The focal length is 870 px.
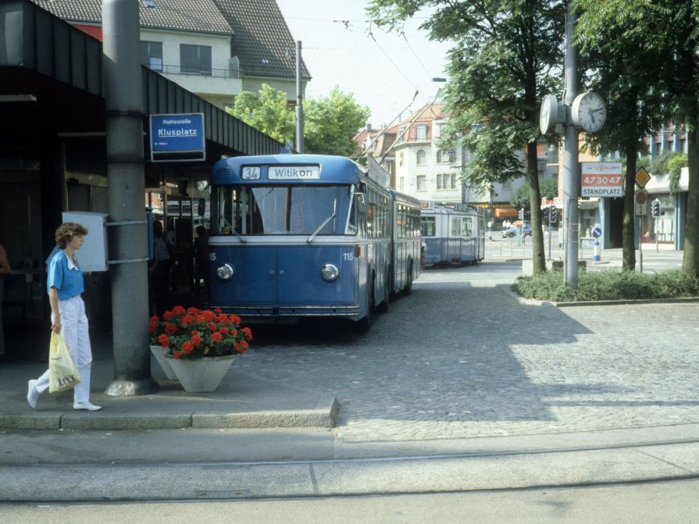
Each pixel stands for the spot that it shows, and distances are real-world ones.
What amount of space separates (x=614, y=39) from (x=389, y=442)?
47.1 ft

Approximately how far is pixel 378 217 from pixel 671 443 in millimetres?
9502

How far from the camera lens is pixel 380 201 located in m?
16.6

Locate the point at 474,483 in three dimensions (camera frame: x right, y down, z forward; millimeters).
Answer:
(853, 1513, 5929)

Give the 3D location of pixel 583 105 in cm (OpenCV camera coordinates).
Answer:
(508, -339, 1884)

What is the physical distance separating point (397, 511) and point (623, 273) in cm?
1663

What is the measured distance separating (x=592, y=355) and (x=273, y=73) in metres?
46.9

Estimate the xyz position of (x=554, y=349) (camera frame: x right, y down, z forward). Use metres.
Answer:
(2.97, 1.27, 12.60)

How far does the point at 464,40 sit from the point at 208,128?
983 cm

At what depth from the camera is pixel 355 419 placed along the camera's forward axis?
796cm

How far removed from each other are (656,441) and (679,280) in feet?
45.2

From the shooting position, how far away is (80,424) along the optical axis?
752cm

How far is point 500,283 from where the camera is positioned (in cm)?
2822

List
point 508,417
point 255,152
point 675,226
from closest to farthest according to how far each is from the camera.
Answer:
point 508,417 → point 255,152 → point 675,226

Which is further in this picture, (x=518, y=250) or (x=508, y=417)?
(x=518, y=250)

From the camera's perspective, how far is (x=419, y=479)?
602 centimetres

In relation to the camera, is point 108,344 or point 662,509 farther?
point 108,344

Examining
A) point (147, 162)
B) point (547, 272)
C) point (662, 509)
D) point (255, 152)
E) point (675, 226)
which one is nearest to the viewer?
point (662, 509)

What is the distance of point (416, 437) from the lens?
7.30 metres

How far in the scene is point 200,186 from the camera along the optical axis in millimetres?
24361

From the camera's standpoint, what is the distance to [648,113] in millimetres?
20638

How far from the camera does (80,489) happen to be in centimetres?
579

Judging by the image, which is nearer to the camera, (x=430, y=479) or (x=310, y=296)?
(x=430, y=479)
